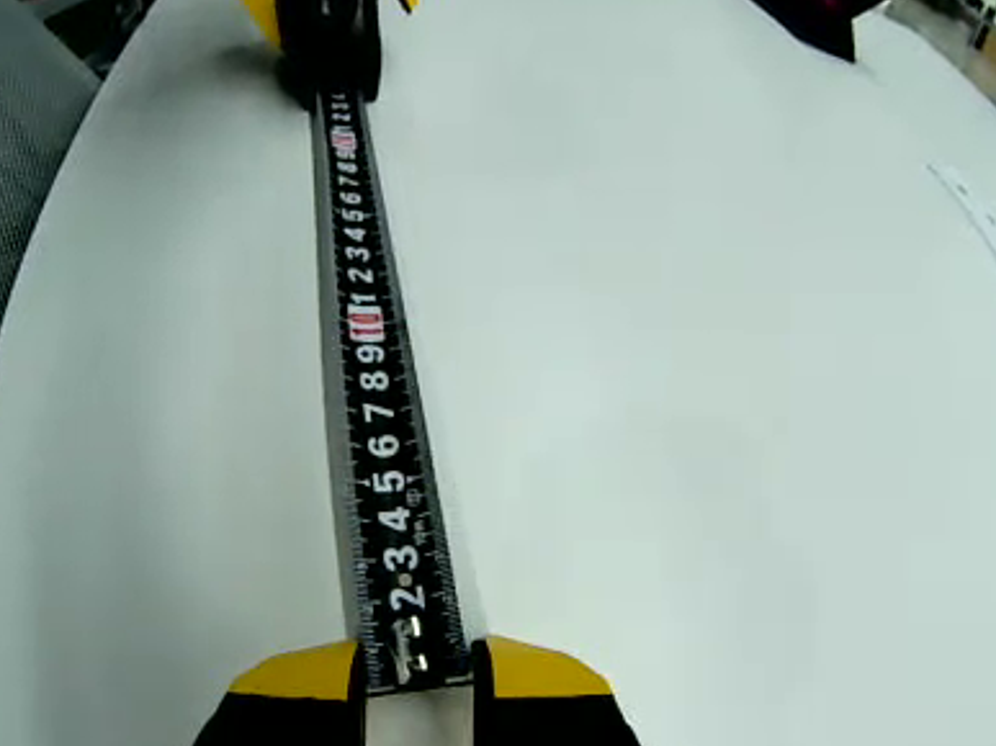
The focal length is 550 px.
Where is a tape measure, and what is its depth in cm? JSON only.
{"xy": [410, 636], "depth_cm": 11.2}
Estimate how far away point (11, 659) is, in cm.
11.4
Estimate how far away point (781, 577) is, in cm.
12.9
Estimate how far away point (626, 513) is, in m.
0.141
